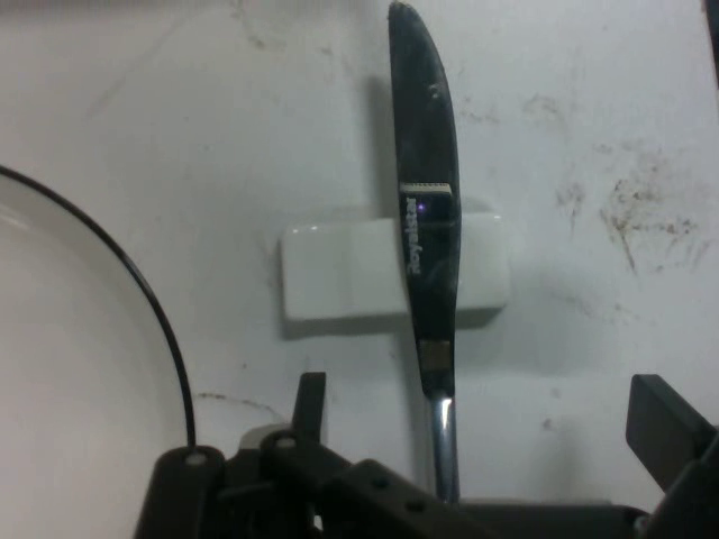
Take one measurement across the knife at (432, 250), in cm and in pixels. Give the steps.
True span: about 1.7 cm
Opposite edges: (402, 253), (459, 249)
Span in the image = sqrt((459 - 402)^2 + (253 - 249)^2) = 57 px
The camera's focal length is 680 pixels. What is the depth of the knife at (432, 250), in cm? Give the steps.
Depth = focal length * true span / span in the image = 680 * 1.7 / 57 = 20.3 cm
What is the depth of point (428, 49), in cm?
19.5
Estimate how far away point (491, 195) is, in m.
0.221
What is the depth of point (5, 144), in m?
0.224
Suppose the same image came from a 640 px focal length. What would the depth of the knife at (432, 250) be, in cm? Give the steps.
Depth = focal length * true span / span in the image = 640 * 1.7 / 57 = 19.1 cm
